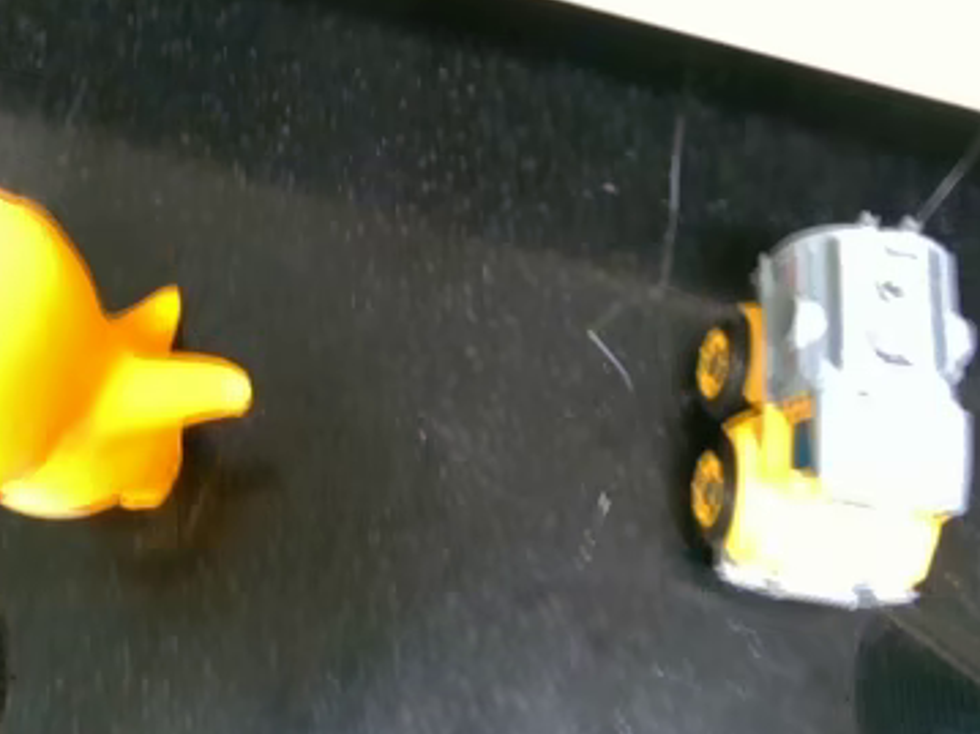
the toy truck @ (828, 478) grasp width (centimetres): 7.5
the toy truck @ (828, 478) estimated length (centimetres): 10.8
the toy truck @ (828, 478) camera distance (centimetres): 22.9
